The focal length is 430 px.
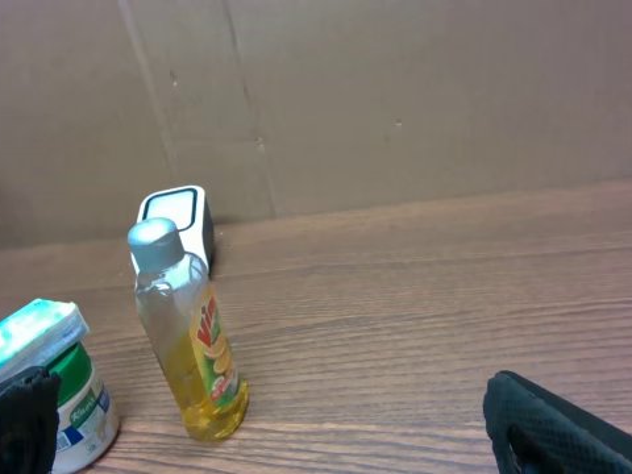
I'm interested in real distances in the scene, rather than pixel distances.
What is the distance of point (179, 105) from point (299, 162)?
0.613 ft

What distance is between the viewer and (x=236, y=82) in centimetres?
56.1

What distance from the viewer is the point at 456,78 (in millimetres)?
528

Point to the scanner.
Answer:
(177, 217)

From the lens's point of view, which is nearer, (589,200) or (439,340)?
(439,340)

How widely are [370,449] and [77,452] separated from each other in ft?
0.679

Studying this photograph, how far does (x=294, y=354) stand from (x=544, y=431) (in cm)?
31.0

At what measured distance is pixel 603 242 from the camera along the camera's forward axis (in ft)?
1.486

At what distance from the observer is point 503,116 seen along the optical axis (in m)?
0.542

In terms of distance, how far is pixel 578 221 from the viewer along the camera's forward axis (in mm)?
497

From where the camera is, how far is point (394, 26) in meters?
0.509

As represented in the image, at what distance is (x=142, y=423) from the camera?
0.328 m

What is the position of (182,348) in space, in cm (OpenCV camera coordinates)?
(-8.8, 7.3, 27.5)

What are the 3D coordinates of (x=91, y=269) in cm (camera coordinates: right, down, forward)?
(-32.9, 4.7, 59.9)

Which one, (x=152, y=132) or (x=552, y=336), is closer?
(x=552, y=336)

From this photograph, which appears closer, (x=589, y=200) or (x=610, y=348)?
(x=610, y=348)

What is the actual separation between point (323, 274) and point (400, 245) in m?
0.102

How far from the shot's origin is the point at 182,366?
281mm
